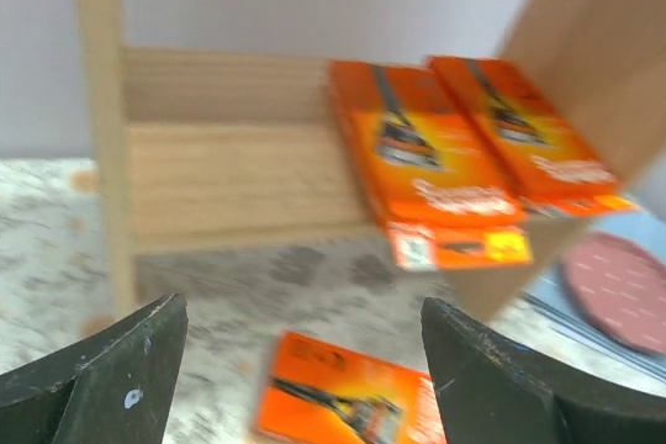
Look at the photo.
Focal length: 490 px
Q: gap between jaw tips and the orange pack near x=343, y=403?
A: 31.9 centimetres
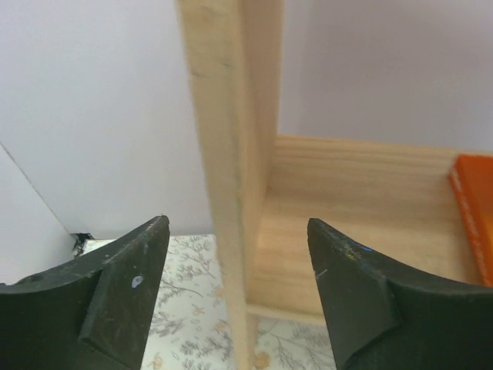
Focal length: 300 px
Q: gap between jaw tips and the orange pack?
A: 22.2 centimetres
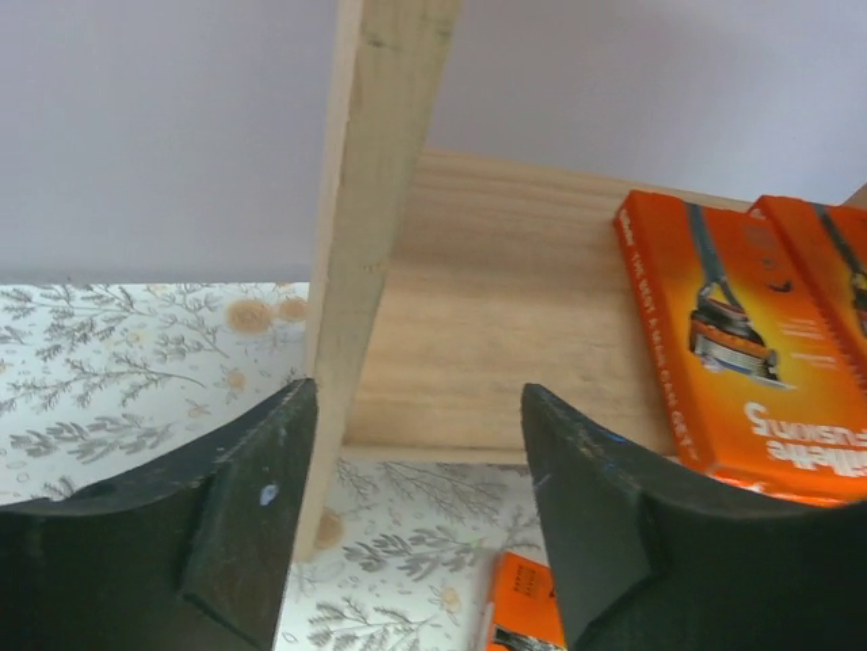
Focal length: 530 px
Q: gap between jaw tips and the orange pack near x=763, y=399?
A: 18.6 centimetres
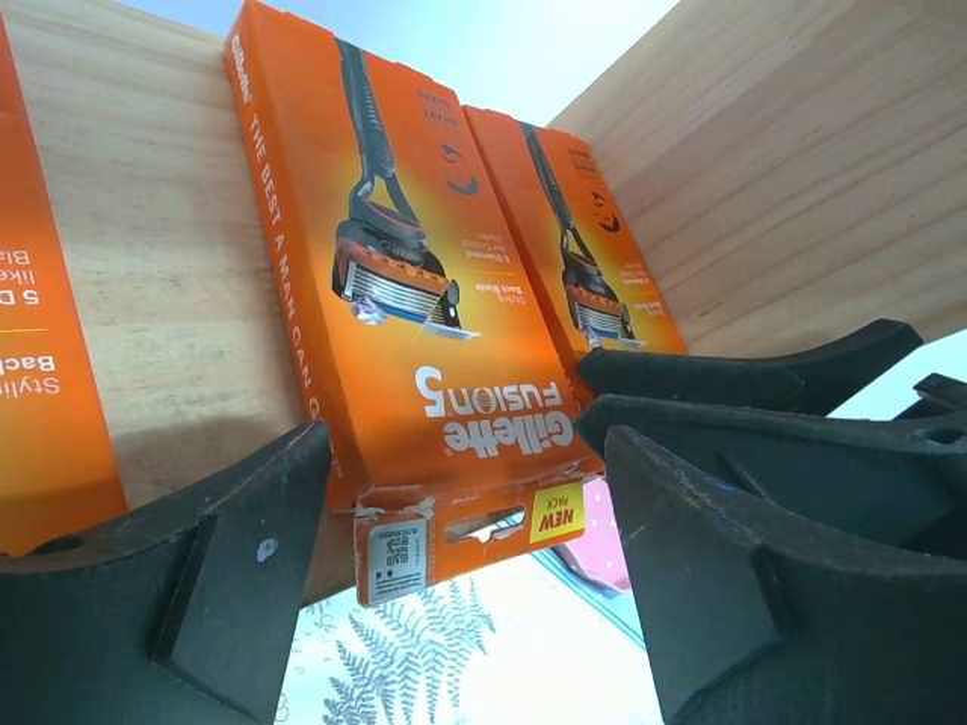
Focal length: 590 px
Q: gap between jaw tips and the orange pack near x=428, y=363?
A: 4.1 centimetres
